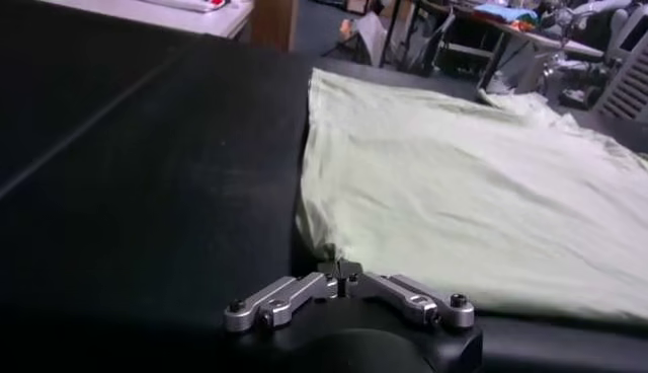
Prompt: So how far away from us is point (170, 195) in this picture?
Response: Roughly 27.5 centimetres

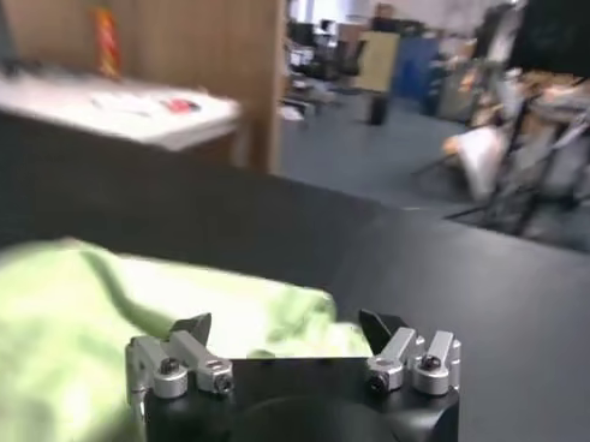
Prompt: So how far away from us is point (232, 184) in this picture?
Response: Roughly 66.4 centimetres

